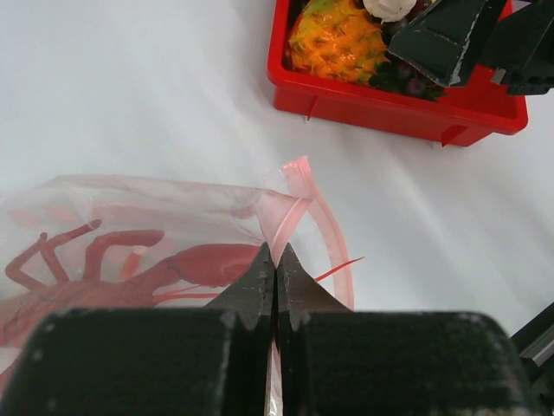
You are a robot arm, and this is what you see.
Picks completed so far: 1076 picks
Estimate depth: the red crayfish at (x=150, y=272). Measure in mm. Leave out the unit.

307

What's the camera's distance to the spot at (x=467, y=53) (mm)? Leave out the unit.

203

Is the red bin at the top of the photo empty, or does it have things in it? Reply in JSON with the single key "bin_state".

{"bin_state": "has things in it"}

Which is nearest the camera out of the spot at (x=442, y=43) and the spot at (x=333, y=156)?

spot at (x=442, y=43)

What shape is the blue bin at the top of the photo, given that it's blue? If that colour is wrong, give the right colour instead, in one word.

Red

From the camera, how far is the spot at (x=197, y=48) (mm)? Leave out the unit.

391

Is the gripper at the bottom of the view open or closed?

The gripper is closed.

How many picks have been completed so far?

1076 picks

